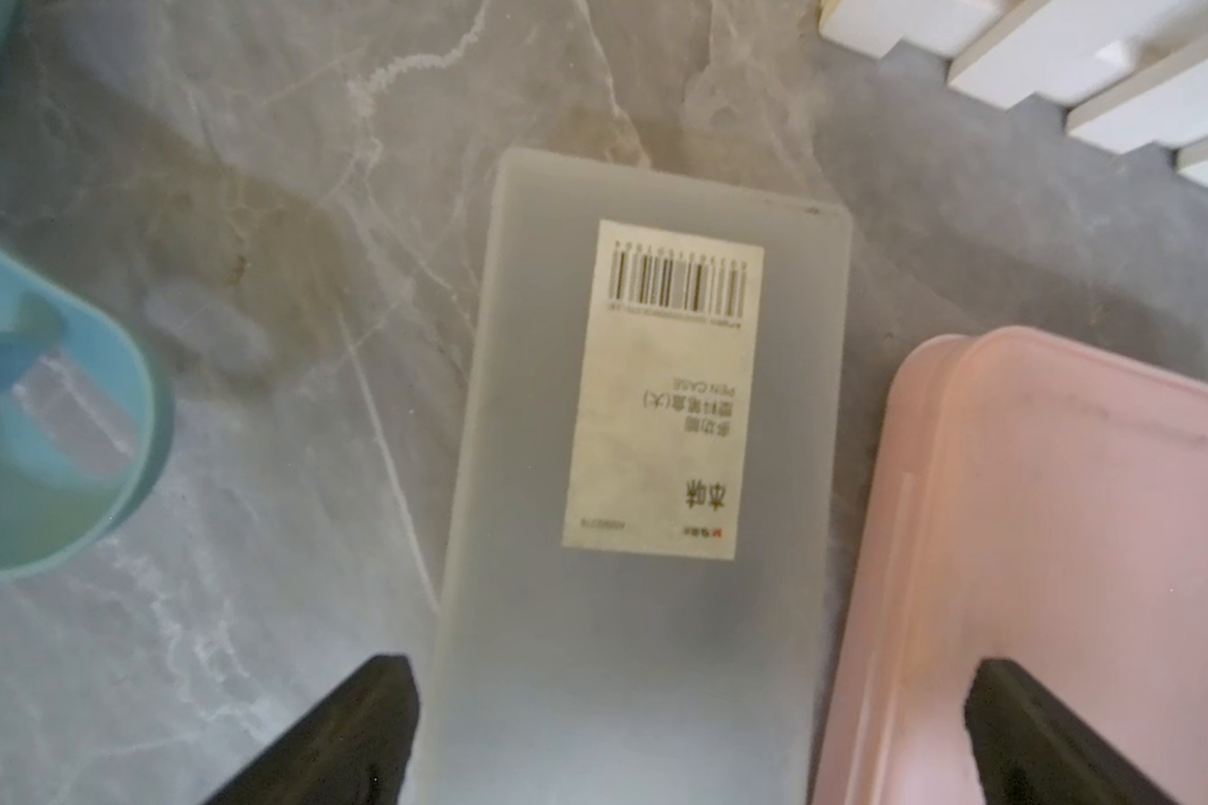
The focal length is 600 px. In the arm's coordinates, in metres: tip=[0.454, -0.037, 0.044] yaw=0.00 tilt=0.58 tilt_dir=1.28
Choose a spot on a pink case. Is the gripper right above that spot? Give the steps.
Pink case: pixel (1072, 577)
Where the gripper would land: (668, 656)
Offset right in the picture ≈ 0.082 m
Offset up in the picture ≈ 0.010 m
Picture right, in the arm's axes = (cos(yaw), sin(yaw)) = (cos(0.00), sin(0.00)) = (1.000, 0.000)
Picture up, in the arm's axes = (-sin(yaw), cos(yaw)) = (0.000, 1.000)
Move = offset right · picture right + offset up · picture up = 0.082 · (1.000, 0.000) + 0.010 · (0.000, 1.000) = (0.082, 0.010) m
Target = tip + move = (0.454, -0.037) + (0.082, 0.010) = (0.536, -0.027) m
Distance to move = √(0.082² + 0.010²) = 0.083 m
Lined up (within 0.02 m)? 0.083 ≥ 0.02, so no
